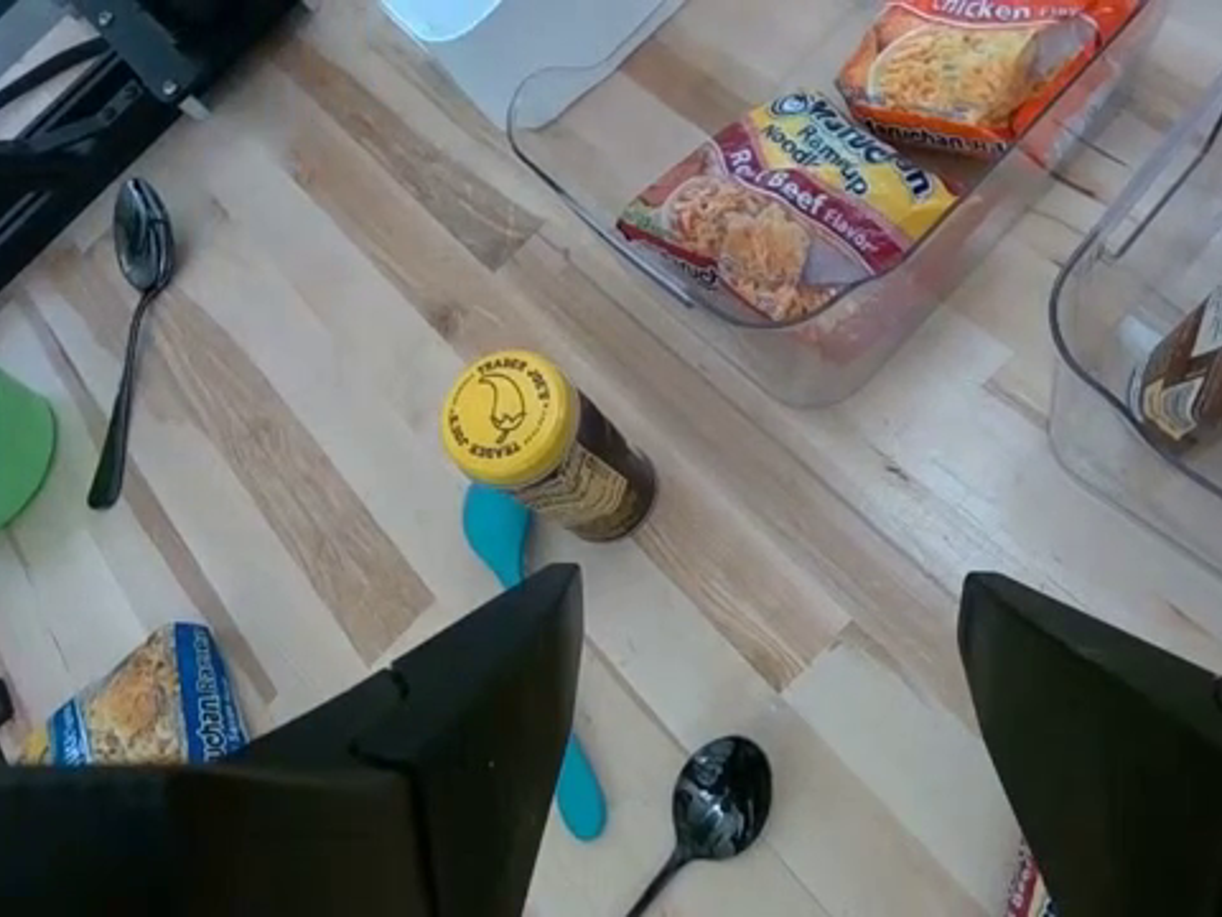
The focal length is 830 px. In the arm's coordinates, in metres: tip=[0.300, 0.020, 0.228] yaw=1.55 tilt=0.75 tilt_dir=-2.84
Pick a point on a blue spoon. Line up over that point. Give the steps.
Blue spoon: at (497, 518)
Where the gripper would land: (896, 709)
Offset right in the picture: about -0.175 m
Offset up in the picture: about 0.086 m
Picture right, in the arm's axes = (cos(yaw), sin(yaw)) = (cos(1.55), sin(1.55)) = (0.021, 1.000)
Picture up, in the arm's axes = (-sin(yaw), cos(yaw)) = (-1.000, 0.021)
Move = offset right * picture right + offset up * picture up = -0.175 * (0.021, 1.000) + 0.086 * (-1.000, 0.021) = (-0.090, -0.173) m
New position = tip + move = (0.300, 0.020) + (-0.090, -0.173) = (0.210, -0.153) m
Distance to move = sqrt((-0.090)^2 + (-0.173)^2) = 0.195 m
Lined up to begin with (within 0.02 m)? 0.195 >= 0.02, so no
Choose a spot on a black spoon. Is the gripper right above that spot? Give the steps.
Black spoon: at (724, 788)
Where the gripper would land: (896, 709)
Offset right in the picture: about -0.064 m
Offset up in the picture: about -0.029 m
Picture right, in the arm's axes = (cos(yaw), sin(yaw)) = (cos(1.55), sin(1.55)) = (0.021, 1.000)
Picture up, in the arm's axes = (-sin(yaw), cos(yaw)) = (-1.000, 0.021)
Move = offset right * picture right + offset up * picture up = -0.064 * (0.021, 1.000) + (-0.029) * (-1.000, 0.021) = (0.028, -0.065) m
New position = tip + move = (0.300, 0.020) + (0.028, -0.065) = (0.328, -0.045) m
Distance to move = sqrt(0.028^2 + (-0.065)^2) = 0.071 m
Lined up (within 0.02 m)? 0.071 >= 0.02, so no
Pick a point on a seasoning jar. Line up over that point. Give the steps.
Seasoning jar: at (530, 441)
Where the gripper would land: (896, 709)
Offset right in the picture: about -0.109 m
Offset up in the picture: about 0.083 m
Picture right, in the arm's axes = (cos(yaw), sin(yaw)) = (cos(1.55), sin(1.55)) = (0.021, 1.000)
Picture up, in the arm's axes = (-sin(yaw), cos(yaw)) = (-1.000, 0.021)
Move = offset right * picture right + offset up * picture up = -0.109 * (0.021, 1.000) + 0.083 * (-1.000, 0.021) = (-0.085, -0.107) m
New position = tip + move = (0.300, 0.020) + (-0.085, -0.107) = (0.215, -0.087) m
Distance to move = sqrt((-0.085)^2 + (-0.107)^2) = 0.137 m
Lined up to begin with (within 0.02 m)? 0.137 >= 0.02, so no
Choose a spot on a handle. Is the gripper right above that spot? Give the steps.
Handle: at (581, 801)
Where the gripper would land: (896, 709)
Offset right in the picture: about -0.130 m
Offset up in the picture: about -0.036 m
Picture right, in the arm's axes = (cos(yaw), sin(yaw)) = (cos(1.55), sin(1.55)) = (0.021, 1.000)
Picture up, in the arm's axes = (-sin(yaw), cos(yaw)) = (-1.000, 0.021)
Move = offset right * picture right + offset up * picture up = -0.130 * (0.021, 1.000) + (-0.036) * (-1.000, 0.021) = (0.033, -0.131) m
New position = tip + move = (0.300, 0.020) + (0.033, -0.131) = (0.333, -0.111) m
Distance to move = sqrt(0.033^2 + (-0.131)^2) = 0.135 m
Lined up (within 0.02 m)? 0.135 >= 0.02, so no
